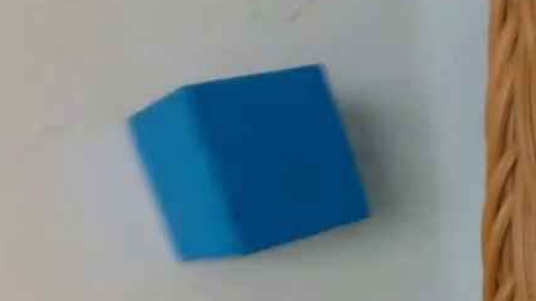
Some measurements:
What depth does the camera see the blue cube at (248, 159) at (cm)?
22.6 centimetres
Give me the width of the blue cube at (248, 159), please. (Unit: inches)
2.7 inches
